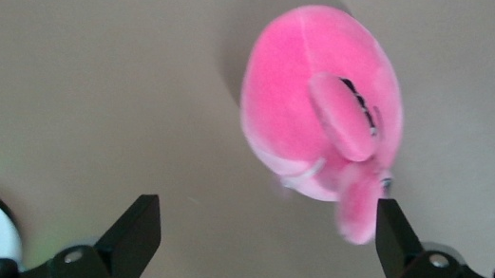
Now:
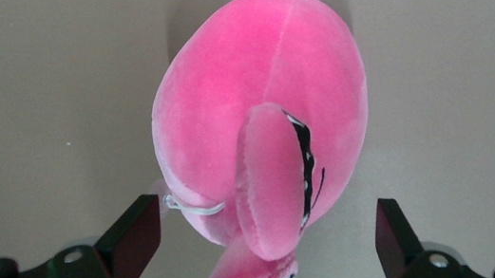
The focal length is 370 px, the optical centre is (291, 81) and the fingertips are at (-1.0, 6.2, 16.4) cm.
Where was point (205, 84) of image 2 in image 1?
[273, 90]
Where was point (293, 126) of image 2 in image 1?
[338, 79]
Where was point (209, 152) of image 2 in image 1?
[297, 130]
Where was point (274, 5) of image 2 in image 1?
[289, 22]
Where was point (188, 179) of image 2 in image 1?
[292, 155]
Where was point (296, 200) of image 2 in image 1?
[360, 115]
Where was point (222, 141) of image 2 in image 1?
[302, 118]
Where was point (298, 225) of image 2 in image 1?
[369, 132]
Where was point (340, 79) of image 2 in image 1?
[356, 46]
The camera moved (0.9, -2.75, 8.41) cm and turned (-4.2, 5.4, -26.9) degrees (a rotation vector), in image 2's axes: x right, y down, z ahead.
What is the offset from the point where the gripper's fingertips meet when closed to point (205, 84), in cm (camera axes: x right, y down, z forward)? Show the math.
Same point in image 1: (273, 90)
Lens distortion: small
Corrected for the turn = (273, 90) rotated by (4.2, -5.4, 26.9) degrees = (243, 46)
Shift in x = 243 - 205 = 38 px
Pixels from centre = 243 - 291 = -48 px
Depth = (focal length * move right - pixels from centre * move ahead) / shift = (370 * 0.9 - (-48) * 8.41) / 38 = (333 - (-403.68)) / 38 = 736.68 / 38 = 19.4 cm
Right of the camera = (x - centre x) * depth / focal length = (205 - 291) * 19.4 / 370 = -4.5 cm
Down from the camera = (y - centre y) * depth / focal length = (84 - 81) * 19.4 / 370 = 0.2 cm
Offset = (right, down, depth) - fingertips = (-4.5, 0.2, 19.4) - (-1.0, 6.2, 16.4) = (-3.5, -6.0, 3.0) cm
Would the fingertips close on that exact spot? no
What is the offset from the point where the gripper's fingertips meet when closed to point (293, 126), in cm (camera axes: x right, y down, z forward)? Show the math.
Same point in image 1: (338, 79)
Lens distortion: small
Corrected for the turn = (338, 79) rotated by (4.2, -5.4, 26.9) degrees = (306, 66)
Shift in y = 66 - 126 = -60 px
Pixels from centre = 66 - 81 = -15 px
Depth = (focal length * move down - pixels from centre * move ahead) / shift = (370 * (-2.75) - (-15) * 8.41) / (-60) = (-1017.5 - (-126.15)) / (-60) = -891.35 / (-60) = 14.9 cm
Right of the camera = (x - centre x) * depth / focal length = (293 - 291) * 14.9 / 370 = 0.1 cm
Down from the camera = (y - centre y) * depth / focal length = (126 - 81) * 14.9 / 370 = 1.8 cm
Offset = (right, down, depth) - fingertips = (0.1, 1.8, 14.9) - (-1.0, 6.2, 16.4) = (1.1, -4.4, -1.5) cm
Would the fingertips close on that exact spot? no
